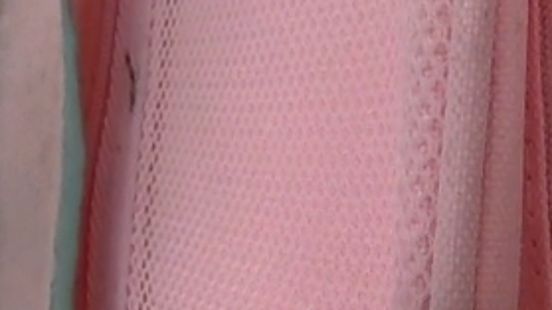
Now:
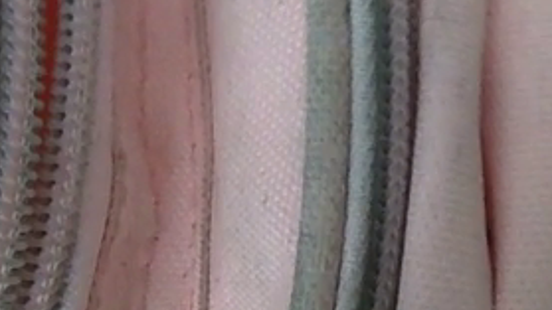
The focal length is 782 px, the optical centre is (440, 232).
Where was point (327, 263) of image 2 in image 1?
moved
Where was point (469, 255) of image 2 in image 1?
moved
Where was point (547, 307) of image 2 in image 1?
moved
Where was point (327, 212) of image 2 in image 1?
moved
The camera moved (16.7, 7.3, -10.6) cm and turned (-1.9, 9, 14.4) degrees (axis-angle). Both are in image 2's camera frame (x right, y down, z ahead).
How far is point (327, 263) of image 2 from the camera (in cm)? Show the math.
In image 1: it moved, so can't triangulate
Estimated depth ~ 8.8 cm
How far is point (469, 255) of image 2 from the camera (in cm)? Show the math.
In image 1: it moved, so can't triangulate
Estimated depth ~ 8.2 cm
